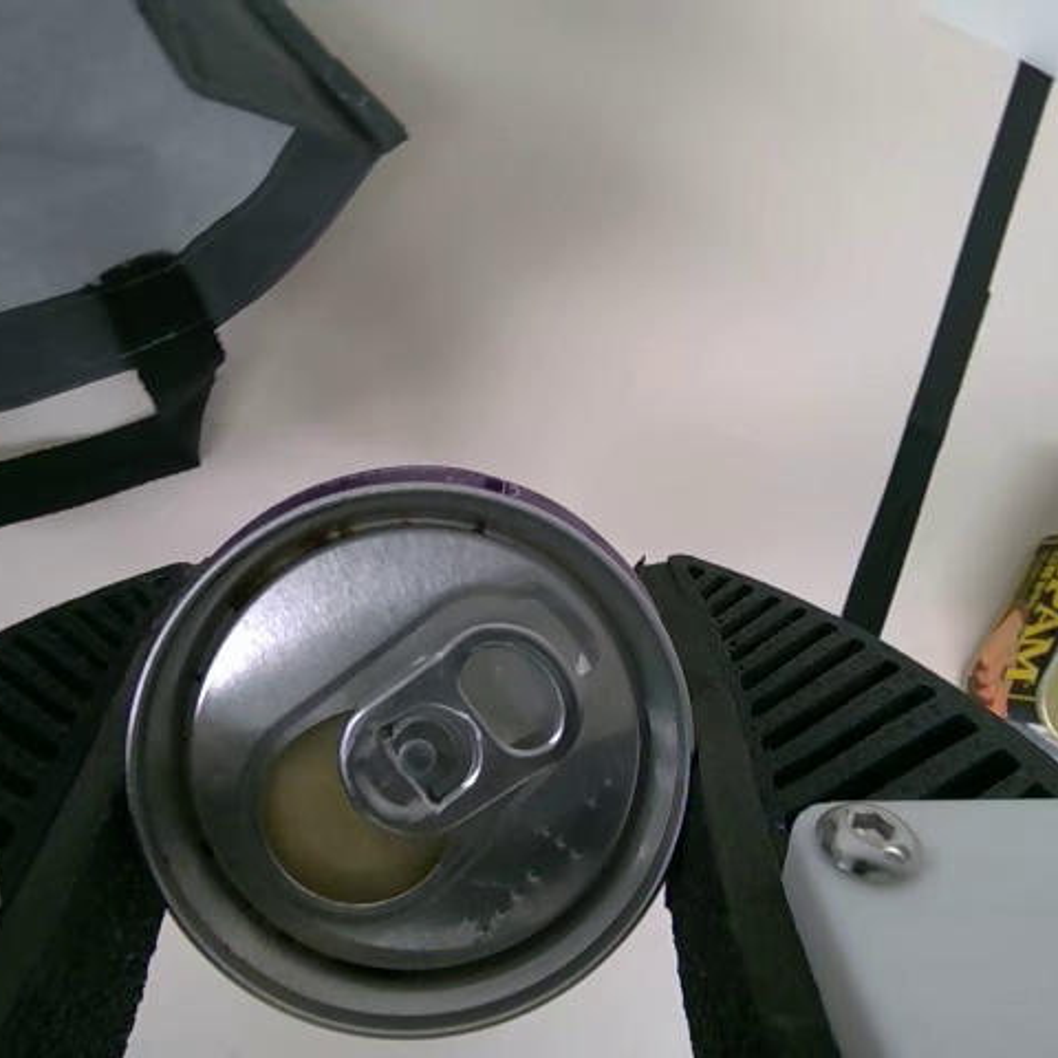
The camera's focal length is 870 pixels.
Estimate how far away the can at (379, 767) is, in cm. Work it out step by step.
Real span ~ 5.3 cm
Opposite edges: (155, 872), (665, 634)
Span in pixels = sqrt((665 - 155)**2 + (872 - 634)**2) = 563 px
Depth = focal length * real span / span in pixels = 870 * 5.3 / 563 = 8.2 cm
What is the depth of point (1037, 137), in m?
0.402
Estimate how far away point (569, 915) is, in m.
0.083
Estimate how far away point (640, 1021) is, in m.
0.336
